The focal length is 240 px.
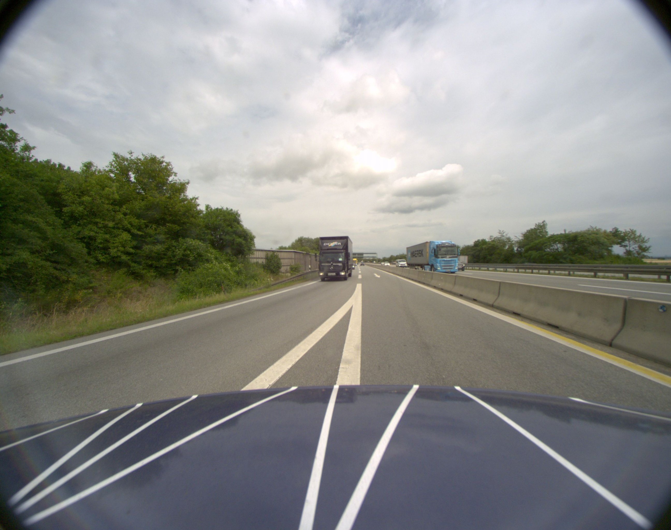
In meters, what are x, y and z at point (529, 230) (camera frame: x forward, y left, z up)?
(62.99, -51.40, 9.79)

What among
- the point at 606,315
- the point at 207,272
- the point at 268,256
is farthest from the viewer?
the point at 268,256

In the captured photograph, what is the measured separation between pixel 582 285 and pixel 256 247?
69.7 feet

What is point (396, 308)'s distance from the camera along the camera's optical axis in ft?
26.9

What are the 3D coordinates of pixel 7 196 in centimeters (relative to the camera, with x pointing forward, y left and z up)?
(791, 1104, 240)

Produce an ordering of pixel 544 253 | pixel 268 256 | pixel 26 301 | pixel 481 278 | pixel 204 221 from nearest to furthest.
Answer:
pixel 26 301 < pixel 204 221 < pixel 481 278 < pixel 268 256 < pixel 544 253

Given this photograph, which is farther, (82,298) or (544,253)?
(544,253)

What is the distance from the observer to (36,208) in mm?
8557

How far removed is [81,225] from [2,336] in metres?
6.44

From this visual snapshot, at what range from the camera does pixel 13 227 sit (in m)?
7.99

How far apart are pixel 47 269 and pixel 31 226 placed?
7.03 ft

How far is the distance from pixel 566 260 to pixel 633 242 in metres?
10.9

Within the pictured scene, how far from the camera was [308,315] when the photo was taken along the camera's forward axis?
7.43 metres

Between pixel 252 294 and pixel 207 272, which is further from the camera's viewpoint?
pixel 207 272

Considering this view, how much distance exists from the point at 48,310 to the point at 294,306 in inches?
320

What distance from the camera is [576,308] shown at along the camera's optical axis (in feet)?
15.3

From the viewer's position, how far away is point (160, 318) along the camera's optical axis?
7.49m

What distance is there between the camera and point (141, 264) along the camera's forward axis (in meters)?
12.8

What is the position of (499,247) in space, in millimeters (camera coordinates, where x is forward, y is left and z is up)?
(79534, -54859, 6834)

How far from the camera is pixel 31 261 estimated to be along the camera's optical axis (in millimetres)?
7652

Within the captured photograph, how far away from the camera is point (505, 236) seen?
78855 mm

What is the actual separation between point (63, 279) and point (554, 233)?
3581 inches

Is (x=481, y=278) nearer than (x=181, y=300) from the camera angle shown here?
No
